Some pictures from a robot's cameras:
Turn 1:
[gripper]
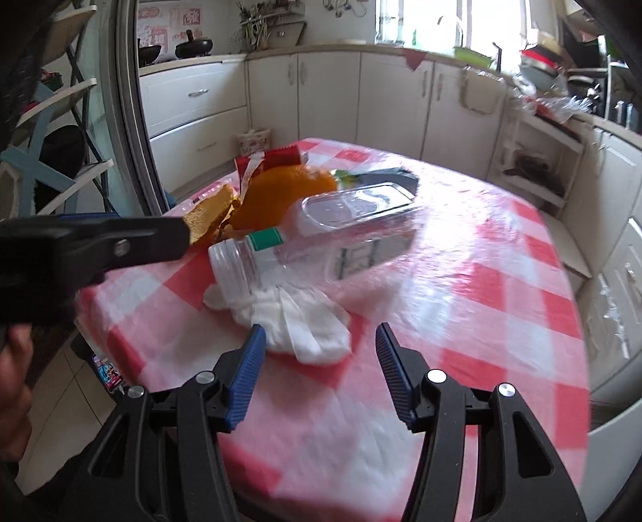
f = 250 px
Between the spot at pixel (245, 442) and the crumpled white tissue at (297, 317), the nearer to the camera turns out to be the spot at pixel (245, 442).
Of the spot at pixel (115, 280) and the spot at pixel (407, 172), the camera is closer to the spot at pixel (115, 280).
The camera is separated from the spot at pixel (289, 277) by six inches.
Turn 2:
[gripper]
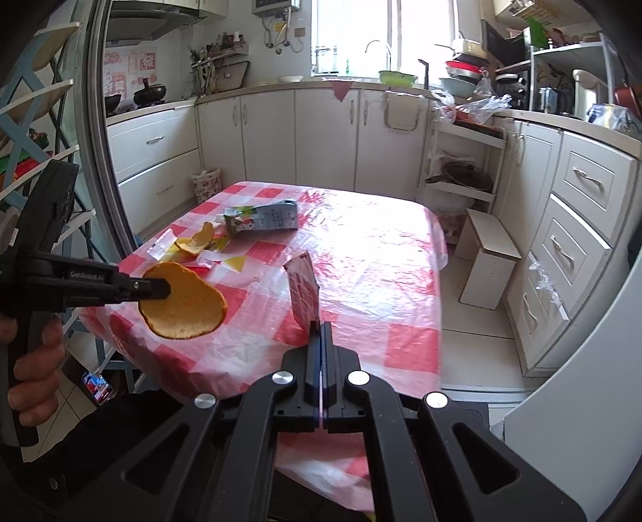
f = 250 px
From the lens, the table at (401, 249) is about fifteen inches away.
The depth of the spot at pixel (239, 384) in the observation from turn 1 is three inches.
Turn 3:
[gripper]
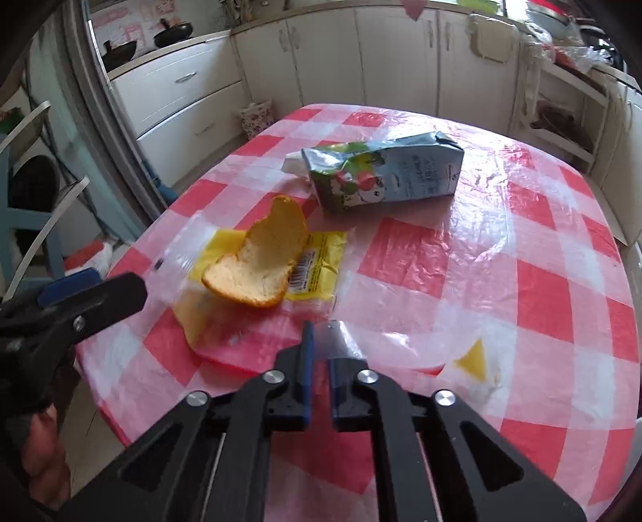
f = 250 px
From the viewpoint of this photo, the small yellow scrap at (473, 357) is four inches away.
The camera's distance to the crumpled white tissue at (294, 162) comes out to eight inches.
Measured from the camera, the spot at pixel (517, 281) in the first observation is eight inches away.
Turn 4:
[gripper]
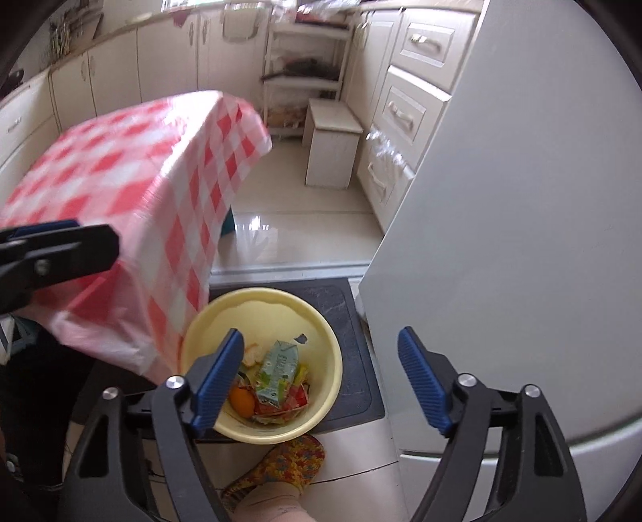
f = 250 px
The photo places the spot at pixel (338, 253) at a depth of thirty-one inches.
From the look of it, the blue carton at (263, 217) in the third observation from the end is fifteen inches from the camera.
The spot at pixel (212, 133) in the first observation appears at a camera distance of forty-six inches.
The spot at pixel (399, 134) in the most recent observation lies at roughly twenty-three inches from the camera.
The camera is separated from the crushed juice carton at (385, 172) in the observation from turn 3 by seven inches.
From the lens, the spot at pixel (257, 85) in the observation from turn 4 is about forty-one inches away.
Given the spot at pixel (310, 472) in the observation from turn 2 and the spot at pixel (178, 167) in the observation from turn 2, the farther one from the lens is the spot at pixel (178, 167) in the observation from turn 2.
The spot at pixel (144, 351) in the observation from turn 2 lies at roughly eight inches from the camera.
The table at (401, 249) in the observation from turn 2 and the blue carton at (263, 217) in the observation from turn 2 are nine inches apart.
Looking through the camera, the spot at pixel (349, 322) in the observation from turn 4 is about twenty-five inches away.
